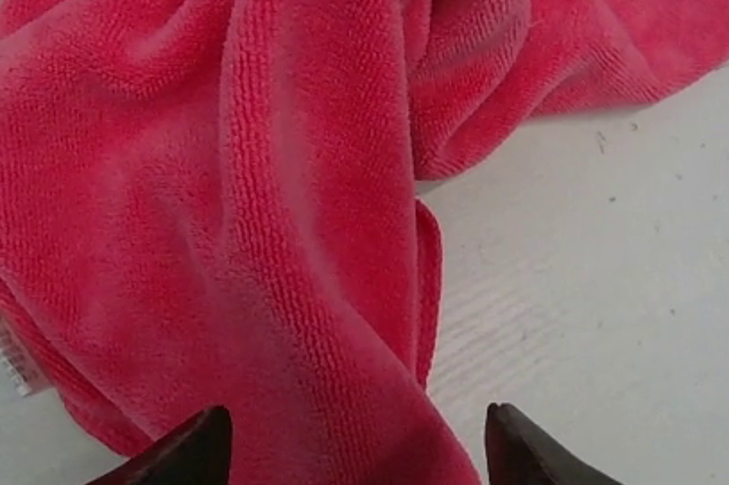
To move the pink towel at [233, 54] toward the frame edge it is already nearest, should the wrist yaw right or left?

right

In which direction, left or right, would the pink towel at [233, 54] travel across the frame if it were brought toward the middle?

right

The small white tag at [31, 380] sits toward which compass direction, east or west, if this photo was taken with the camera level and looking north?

west

